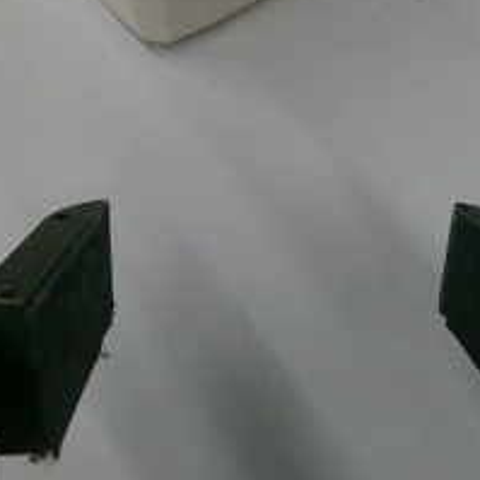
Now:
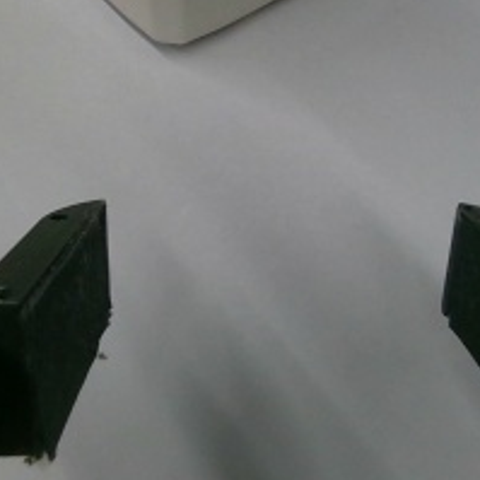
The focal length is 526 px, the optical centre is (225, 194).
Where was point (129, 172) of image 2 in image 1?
[113, 172]
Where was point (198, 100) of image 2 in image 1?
[183, 100]
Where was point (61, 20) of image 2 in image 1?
[51, 12]
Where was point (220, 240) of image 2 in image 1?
[198, 242]
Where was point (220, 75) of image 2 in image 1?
[206, 75]
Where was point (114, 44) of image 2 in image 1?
[103, 39]
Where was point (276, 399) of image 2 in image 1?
[242, 396]
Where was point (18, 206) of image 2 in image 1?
[6, 204]
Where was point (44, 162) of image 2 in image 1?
[32, 160]
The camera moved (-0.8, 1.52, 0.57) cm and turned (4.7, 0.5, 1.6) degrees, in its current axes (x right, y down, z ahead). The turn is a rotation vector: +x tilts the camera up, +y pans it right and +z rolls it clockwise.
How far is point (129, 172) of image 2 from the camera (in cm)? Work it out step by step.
Match in image 1: (113, 172)
Lens distortion: small
Without the rotation = (113, 172) rotated by (-4.7, -0.5, -1.6) degrees = (108, 218)
Shift in y = 218 - 172 = 46 px
Pixels from centre = 218 - 194 = 24 px
Depth = (focal length · move down - pixels from centre · move ahead) / shift = (526 · 1.52 - 24 · 0.57) / 46 = (799.52 - 13.68) / 46 = 785.84 / 46 = 17.1 cm
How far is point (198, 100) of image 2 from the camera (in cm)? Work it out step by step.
Match in image 1: (183, 100)
Lens distortion: small
Without the rotation = (183, 100) rotated by (-4.7, -0.5, -1.6) degrees = (177, 145)
Shift in y = 145 - 100 = 45 px
Pixels from centre = 145 - 194 = -49 px
Depth = (focal length · move down - pixels from centre · move ahead) / shift = (526 · 1.52 - (-49) · 0.57) / 45 = (799.52 - (-27.93)) / 45 = 827.45 / 45 = 18.4 cm
